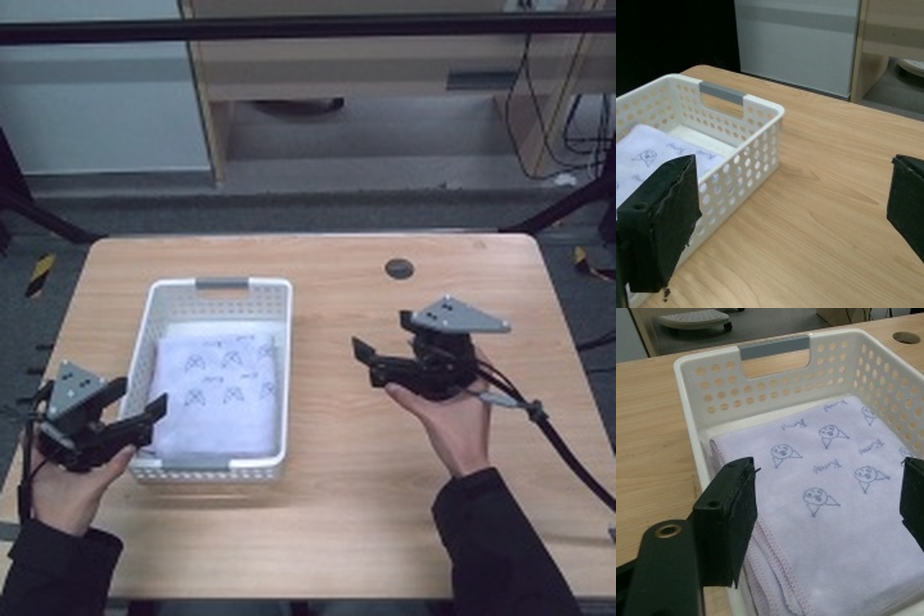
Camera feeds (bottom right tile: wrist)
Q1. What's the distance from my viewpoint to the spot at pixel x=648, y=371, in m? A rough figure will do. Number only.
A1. 0.42

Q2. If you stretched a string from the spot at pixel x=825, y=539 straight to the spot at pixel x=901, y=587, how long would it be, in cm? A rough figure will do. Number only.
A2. 6

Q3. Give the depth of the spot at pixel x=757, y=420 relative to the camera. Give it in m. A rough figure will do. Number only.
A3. 0.34

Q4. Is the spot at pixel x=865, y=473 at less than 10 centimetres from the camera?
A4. nope

